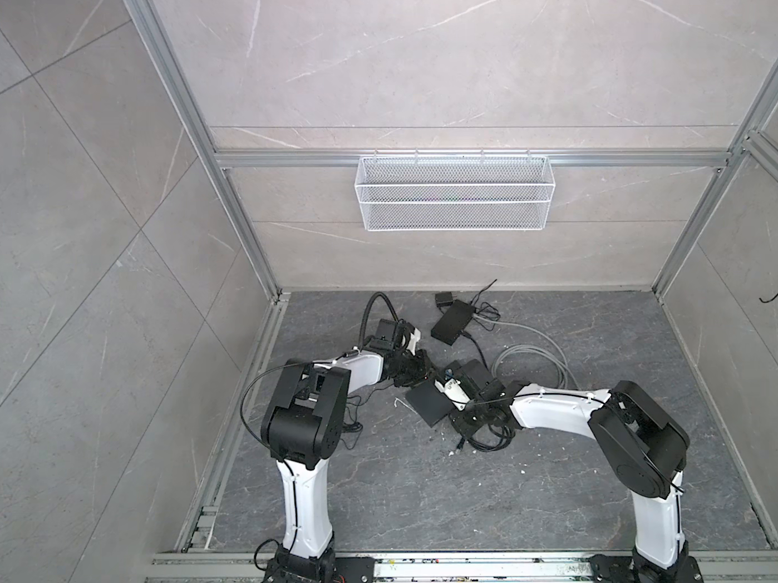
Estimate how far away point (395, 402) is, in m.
0.990
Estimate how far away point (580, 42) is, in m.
0.774
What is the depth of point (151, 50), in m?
0.759
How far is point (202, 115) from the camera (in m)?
0.877
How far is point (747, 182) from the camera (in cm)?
93.3
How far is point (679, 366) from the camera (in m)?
1.070
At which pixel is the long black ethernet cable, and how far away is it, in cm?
(463, 331), 112.4 cm
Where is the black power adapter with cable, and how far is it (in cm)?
(443, 299), 120.0 cm
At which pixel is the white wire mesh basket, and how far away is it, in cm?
(388, 200), 95.9 cm
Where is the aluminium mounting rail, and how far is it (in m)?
(171, 579), 0.757 m
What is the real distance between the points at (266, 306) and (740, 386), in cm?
131.1
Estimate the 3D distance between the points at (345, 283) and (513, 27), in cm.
79.5
